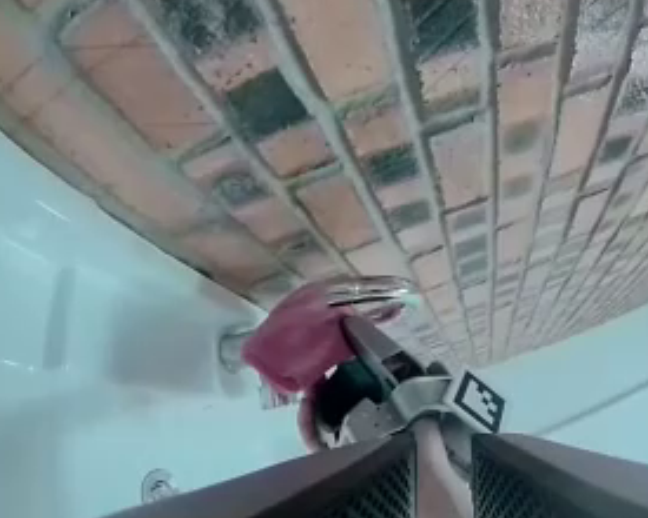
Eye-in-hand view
Q: camera distance: the surface at [599, 472] less than the surface at [430, 1]? Reply YES or NO.
A: YES.
Q: camera distance: the surface at [217, 450] less than the surface at [545, 34]? Reply YES or NO.
A: NO.
Q: camera distance: the surface at [144, 479] less than the surface at [347, 85]? Reply YES or NO.
A: NO.
Q: How far from the camera would you say the surface at [642, 62] is in centimeters?
A: 19.1
